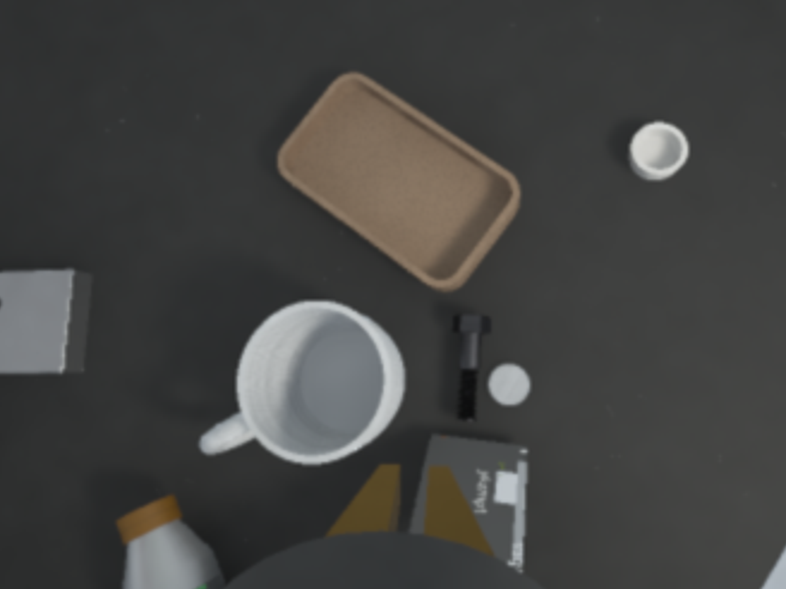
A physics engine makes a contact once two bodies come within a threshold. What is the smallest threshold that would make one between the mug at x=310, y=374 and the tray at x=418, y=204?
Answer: approx. 0.04 m
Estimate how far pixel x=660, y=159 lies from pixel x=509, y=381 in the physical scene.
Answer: approx. 0.15 m
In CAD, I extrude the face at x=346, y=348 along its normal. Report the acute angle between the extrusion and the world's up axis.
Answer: approx. 0 deg
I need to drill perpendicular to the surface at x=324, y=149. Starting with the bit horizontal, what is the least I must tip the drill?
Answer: approx. 89 deg
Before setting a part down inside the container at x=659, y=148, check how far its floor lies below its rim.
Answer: approx. 0.01 m
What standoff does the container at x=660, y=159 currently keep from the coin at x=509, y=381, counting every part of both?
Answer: approx. 0.13 m
